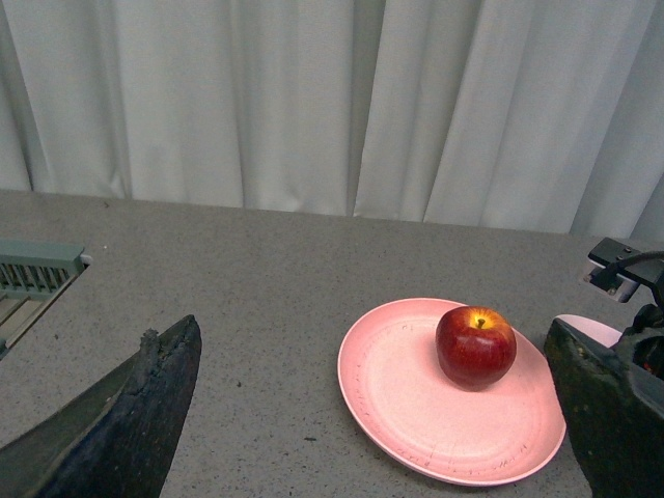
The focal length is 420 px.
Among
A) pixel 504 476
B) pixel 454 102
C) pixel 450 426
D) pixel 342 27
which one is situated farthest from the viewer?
pixel 454 102

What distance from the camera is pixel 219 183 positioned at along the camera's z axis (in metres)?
0.726

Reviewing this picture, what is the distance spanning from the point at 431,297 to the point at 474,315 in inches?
5.62

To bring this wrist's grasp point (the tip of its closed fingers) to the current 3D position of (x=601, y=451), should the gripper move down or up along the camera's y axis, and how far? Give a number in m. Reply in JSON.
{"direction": "down", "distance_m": 0.021}

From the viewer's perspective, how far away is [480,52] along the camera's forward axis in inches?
22.62

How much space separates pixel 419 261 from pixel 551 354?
54.4 cm

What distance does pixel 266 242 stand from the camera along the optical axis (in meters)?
0.656

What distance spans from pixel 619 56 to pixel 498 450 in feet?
1.869

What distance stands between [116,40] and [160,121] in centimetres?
12.5

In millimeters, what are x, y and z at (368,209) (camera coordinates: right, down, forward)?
(66, -82, 732)

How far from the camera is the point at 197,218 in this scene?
27.77 inches

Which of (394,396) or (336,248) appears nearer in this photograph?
(394,396)

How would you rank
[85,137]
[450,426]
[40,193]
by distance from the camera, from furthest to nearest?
1. [40,193]
2. [85,137]
3. [450,426]

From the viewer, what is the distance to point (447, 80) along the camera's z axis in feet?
2.029

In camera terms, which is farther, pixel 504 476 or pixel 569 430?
pixel 504 476

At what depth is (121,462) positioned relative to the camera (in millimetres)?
69

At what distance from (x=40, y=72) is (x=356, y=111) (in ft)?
1.606

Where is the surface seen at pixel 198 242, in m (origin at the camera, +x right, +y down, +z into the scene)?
(-0.207, -0.021, 0.645)

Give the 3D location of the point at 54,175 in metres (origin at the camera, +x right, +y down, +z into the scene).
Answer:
(-0.493, -0.142, 0.731)

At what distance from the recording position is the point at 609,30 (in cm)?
56.6

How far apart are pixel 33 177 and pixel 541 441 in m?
0.886

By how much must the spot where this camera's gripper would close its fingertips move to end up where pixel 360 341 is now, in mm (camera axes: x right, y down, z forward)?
(22, 78, 363)

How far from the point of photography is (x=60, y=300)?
518 mm

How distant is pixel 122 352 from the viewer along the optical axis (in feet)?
1.483

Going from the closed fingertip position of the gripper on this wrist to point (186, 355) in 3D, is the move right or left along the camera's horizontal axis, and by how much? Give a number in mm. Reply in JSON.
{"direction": "left", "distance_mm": 41}

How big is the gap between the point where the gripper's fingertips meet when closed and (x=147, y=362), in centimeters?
5.1

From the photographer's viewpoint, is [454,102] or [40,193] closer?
[454,102]
